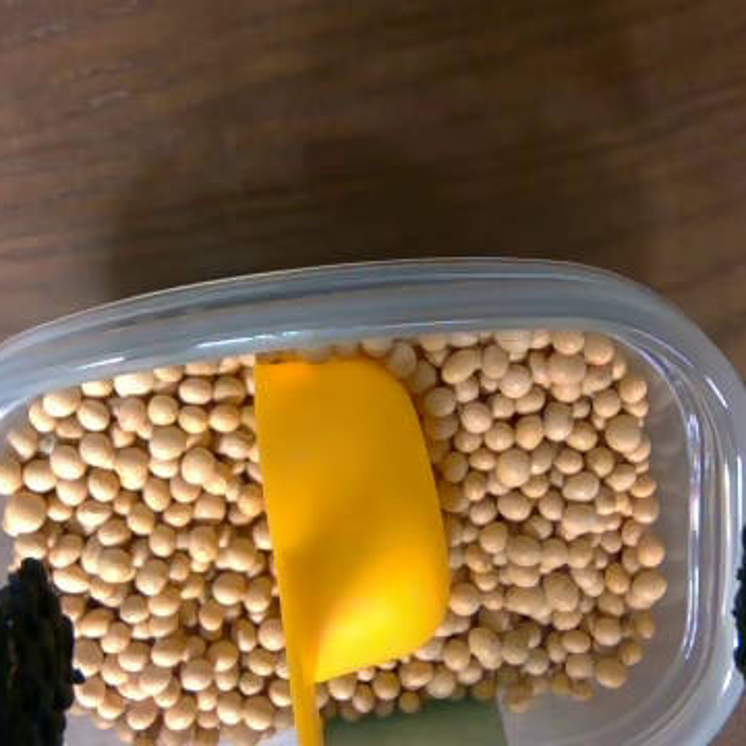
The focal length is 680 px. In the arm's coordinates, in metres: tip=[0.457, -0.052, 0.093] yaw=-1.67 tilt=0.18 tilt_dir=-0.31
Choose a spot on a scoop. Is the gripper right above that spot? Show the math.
Scoop: at (347, 467)
Where the gripper would land: (372, 501)
Error right in the image ≈ -0.005 m
Error up in the image ≈ 0.007 m
Image right, in the arm's axes = (cos(yaw), sin(yaw)) = (cos(-1.67), sin(-1.67)) = (-0.099, -0.995)
Image up, in the arm's axes = (-sin(yaw), cos(yaw)) = (0.995, -0.099)
Move = error right × image right + error up × image up = -0.005 × (-0.099, -0.995) + 0.007 × (0.995, -0.099) = (0.007, 0.004) m
New position = tip + move = (0.457, -0.052) + (0.007, 0.004) = (0.464, -0.048) m
Length of the move = √(0.007² + 0.004²) = 0.008 m
Lined up (within 0.02 m)? 0.008 < 0.02, so yes
